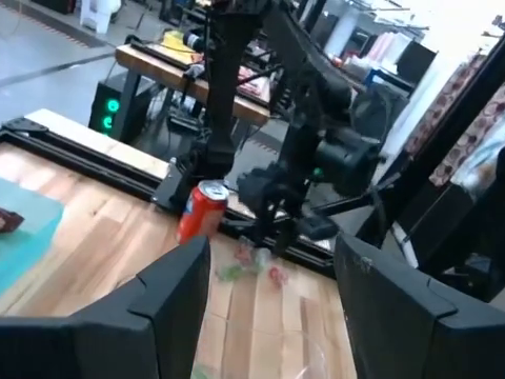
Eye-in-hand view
- How far left or right, up or down, and forward or back must the fingertips move to reach the blue tray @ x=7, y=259? Report lengths in cm. No need to be exact.
- 29 cm left, 15 cm down and 24 cm forward in the gripper frame.
